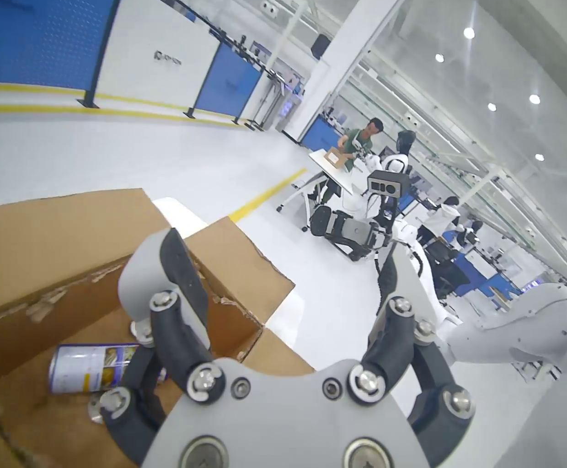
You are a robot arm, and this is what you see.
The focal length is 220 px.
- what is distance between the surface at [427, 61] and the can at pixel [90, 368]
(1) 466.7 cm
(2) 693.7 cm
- 2
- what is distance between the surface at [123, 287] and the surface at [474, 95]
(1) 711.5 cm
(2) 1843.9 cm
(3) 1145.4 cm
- 1
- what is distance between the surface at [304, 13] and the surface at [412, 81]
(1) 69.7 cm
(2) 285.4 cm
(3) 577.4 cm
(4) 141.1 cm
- 2
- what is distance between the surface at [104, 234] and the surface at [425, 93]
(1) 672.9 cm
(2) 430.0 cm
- 1
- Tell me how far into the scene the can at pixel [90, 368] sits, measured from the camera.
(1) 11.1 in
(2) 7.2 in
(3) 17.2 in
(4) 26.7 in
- 1
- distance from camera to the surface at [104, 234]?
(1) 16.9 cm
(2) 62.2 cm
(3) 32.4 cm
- 3
